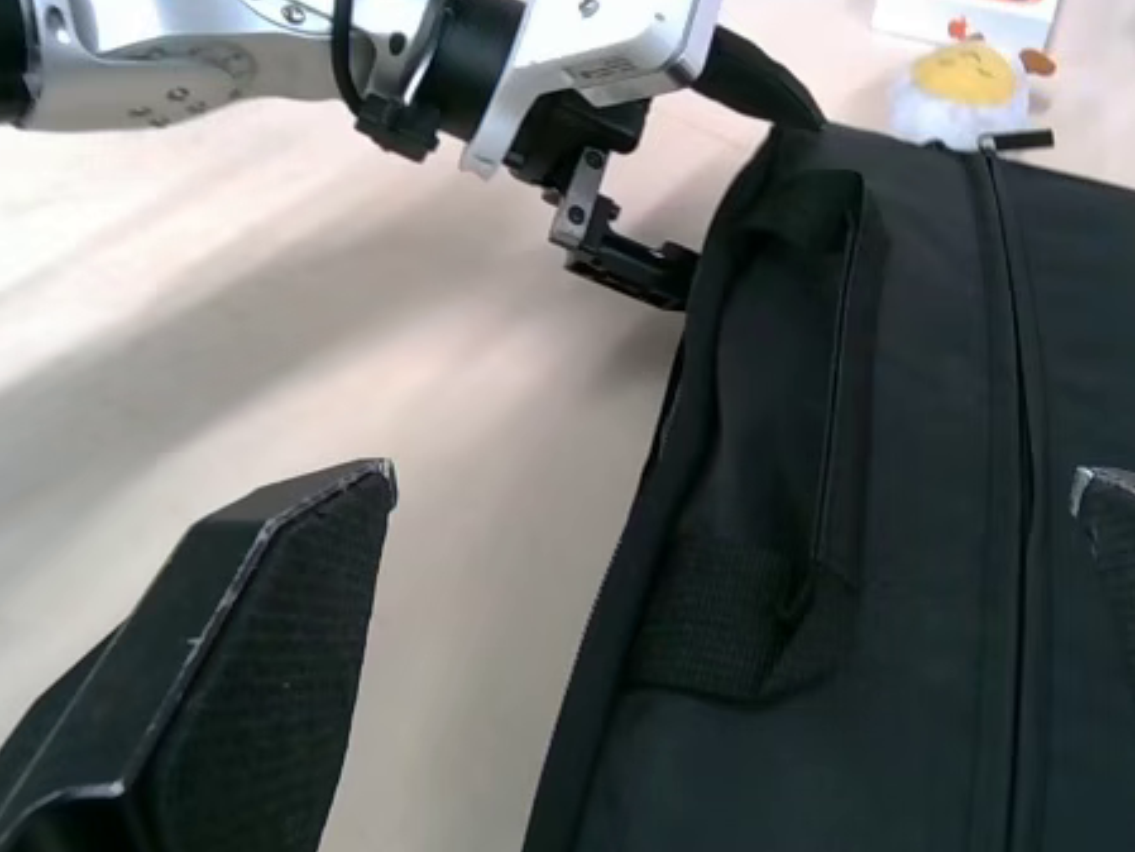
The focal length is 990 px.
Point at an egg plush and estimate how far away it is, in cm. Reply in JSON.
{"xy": [964, 94], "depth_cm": 42.6}
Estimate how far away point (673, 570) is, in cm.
24.0
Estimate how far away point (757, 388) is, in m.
0.277
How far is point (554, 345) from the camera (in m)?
0.347
